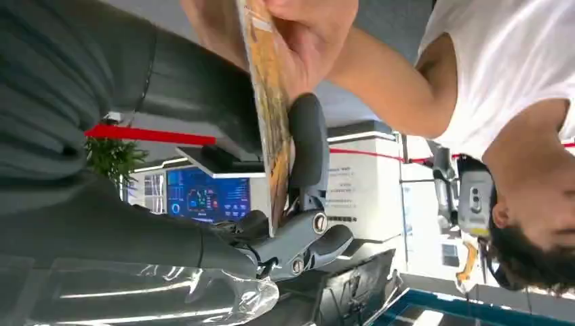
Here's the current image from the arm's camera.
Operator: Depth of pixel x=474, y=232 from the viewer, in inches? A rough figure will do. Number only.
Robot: 61
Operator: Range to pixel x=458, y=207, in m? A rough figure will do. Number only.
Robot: 1.67
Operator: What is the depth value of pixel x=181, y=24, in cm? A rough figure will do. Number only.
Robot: 200
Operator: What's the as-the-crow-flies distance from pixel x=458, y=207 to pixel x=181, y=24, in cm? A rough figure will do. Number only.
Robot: 211
